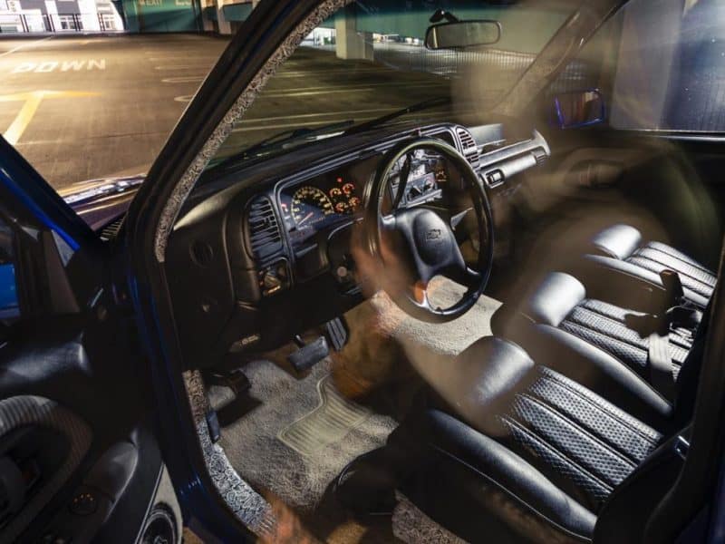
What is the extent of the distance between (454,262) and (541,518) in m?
1.03

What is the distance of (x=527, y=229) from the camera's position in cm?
343

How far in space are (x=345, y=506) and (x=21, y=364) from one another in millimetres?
1123

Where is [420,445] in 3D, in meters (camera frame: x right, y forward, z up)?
(0.15, 1.51, -0.47)

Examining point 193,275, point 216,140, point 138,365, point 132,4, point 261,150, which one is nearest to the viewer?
point 216,140

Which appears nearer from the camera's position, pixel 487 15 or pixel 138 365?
pixel 138 365

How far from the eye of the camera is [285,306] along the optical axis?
2.06 meters

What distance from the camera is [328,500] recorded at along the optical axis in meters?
1.98

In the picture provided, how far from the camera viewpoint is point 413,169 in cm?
242

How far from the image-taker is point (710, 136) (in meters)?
2.99

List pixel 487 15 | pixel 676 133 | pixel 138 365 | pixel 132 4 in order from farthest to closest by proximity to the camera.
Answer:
pixel 132 4, pixel 487 15, pixel 676 133, pixel 138 365

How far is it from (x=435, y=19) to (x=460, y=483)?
6.58 ft

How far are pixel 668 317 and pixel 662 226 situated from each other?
3.74ft

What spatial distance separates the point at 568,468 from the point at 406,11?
15.3m

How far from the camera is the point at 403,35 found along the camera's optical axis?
16.1m

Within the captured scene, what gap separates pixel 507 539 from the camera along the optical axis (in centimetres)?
133

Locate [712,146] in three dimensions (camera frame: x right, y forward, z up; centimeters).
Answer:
(182, 291, 65)

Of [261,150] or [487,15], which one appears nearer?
[261,150]

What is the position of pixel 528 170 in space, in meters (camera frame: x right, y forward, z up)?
(0.97, 3.28, 0.59)

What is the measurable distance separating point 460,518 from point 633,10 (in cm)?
280

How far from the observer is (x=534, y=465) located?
1475 mm

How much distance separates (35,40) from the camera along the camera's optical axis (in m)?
29.9

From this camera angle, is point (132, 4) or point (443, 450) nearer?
point (443, 450)
